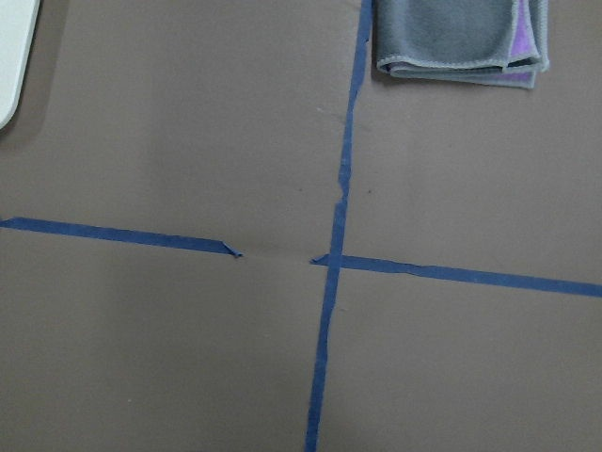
In this image, the depth of point [277, 96] is roughly 35cm.
From the viewpoint of this photo, point [428, 395] is 34cm away.
Between point [194, 196] and point [428, 395], the distance is 24cm.
The camera depth at point [194, 196] is 35cm.
